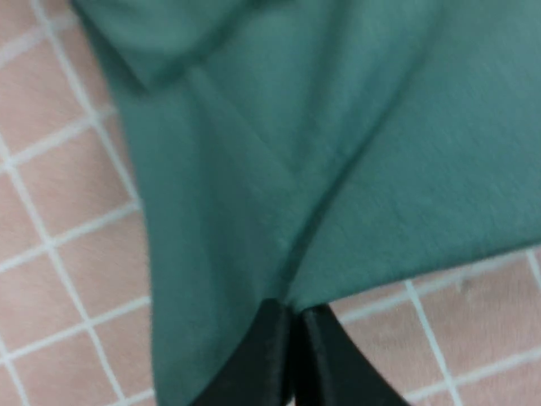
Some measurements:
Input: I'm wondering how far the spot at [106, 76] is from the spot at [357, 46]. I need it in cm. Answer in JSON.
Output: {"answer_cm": 10.1}
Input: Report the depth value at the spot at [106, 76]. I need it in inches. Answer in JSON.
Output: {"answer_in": 8.3}
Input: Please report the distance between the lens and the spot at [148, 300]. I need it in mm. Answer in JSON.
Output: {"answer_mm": 235}
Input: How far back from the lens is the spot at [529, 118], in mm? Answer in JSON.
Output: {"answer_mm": 189}
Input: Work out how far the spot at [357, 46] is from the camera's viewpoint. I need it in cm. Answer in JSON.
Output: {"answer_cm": 19.0}
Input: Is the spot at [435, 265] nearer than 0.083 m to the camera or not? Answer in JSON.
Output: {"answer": false}
